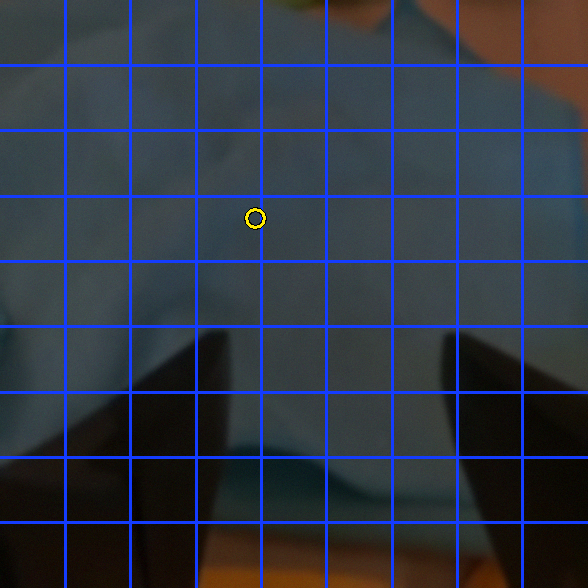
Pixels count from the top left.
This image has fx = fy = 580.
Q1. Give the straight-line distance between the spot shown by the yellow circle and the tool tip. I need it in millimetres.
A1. 142 millimeters

